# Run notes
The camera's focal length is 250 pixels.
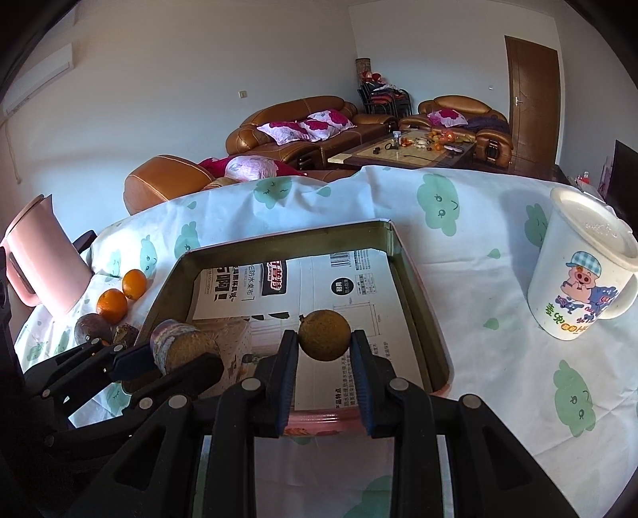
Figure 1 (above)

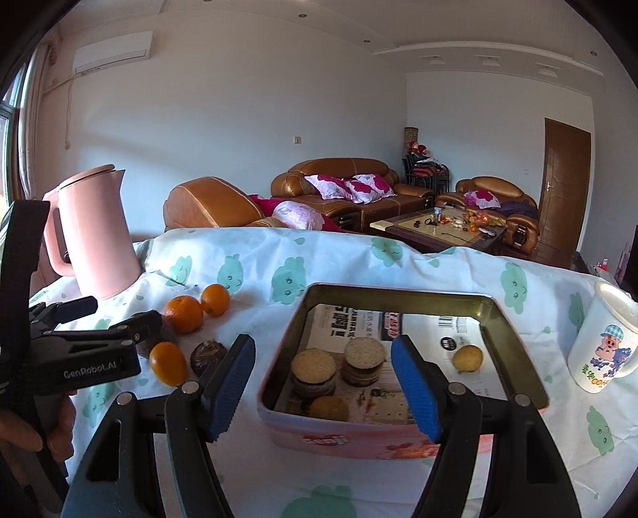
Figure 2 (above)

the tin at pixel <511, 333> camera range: 16.8 cm.
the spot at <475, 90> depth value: 261.7 cm.
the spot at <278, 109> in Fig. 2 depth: 228.3 cm.
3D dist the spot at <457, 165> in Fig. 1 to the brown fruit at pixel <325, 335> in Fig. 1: 167.8 cm.
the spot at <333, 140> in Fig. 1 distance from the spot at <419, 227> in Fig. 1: 237.8 cm.
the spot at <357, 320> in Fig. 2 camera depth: 25.3 cm.
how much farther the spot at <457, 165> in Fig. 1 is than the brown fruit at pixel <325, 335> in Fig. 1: 121.2 cm.
